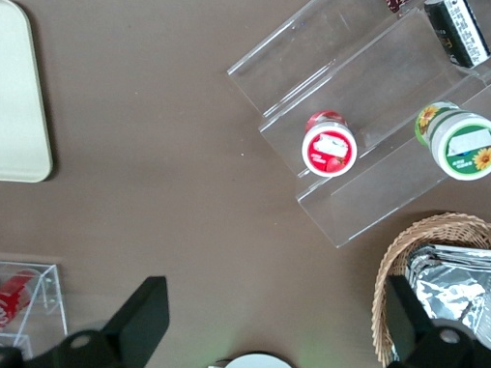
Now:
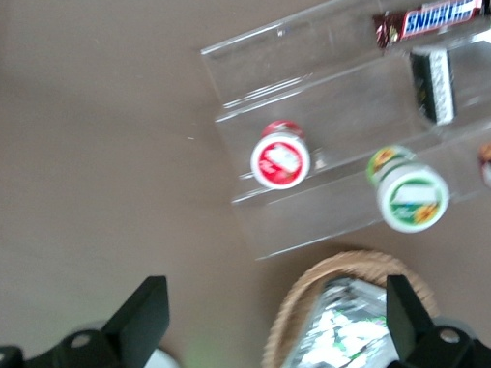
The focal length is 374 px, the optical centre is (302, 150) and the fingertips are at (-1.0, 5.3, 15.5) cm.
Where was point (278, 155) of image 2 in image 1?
[326, 145]
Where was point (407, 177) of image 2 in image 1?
[455, 127]
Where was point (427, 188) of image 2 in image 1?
[479, 132]
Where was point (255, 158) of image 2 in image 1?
[306, 154]
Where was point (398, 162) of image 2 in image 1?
[443, 116]
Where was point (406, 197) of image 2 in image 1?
[460, 146]
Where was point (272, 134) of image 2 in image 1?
[314, 127]
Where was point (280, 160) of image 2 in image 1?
[329, 149]
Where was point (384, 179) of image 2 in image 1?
[433, 136]
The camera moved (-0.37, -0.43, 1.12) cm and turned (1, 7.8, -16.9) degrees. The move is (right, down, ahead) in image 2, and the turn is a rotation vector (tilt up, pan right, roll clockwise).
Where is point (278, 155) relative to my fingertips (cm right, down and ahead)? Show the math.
Match in image 1: (326, 145)
Lens distortion: small
Without the rotation = (326, 145) rotated by (-1, -7.8, 16.9) degrees = (275, 151)
Disparity in y = 151 − 155 = -4 px, too small to triangulate
Estimated depth ≈ 36.1 cm
Right of the camera = (x − centre x) × depth ÷ focal length = (278 − 302) × 36.1 ÷ 374 = -2.3 cm
Down from the camera = (y − centre y) × depth ÷ focal length = (155 − 150) × 36.1 ÷ 374 = 0.5 cm
From the fingertips = (right, down, depth) − fingertips = (-2.3, 0.5, 36.1) − (-1.0, 5.3, 15.5) = (-1.3, -4.8, 20.6) cm
Between the fingers? no
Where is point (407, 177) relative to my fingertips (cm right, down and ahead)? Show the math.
Match in image 1: (455, 127)
Lens distortion: small
Without the rotation = (455, 127) rotated by (-1, -7.8, 16.9) degrees = (398, 171)
Disparity in x = 398 − 407 = -9 px, too small to triangulate
Estimated depth ≈ 30.8 cm
Right of the camera = (x − centre x) × depth ÷ focal length = (407 − 302) × 30.8 ÷ 374 = 8.6 cm
Down from the camera = (y − centre y) × depth ÷ focal length = (177 − 150) × 30.8 ÷ 374 = 2.2 cm
From the fingertips = (right, down, depth) − fingertips = (8.6, 2.2, 30.8) − (-1.0, 5.3, 15.5) = (9.6, -3.1, 15.3) cm
Between the fingers? no
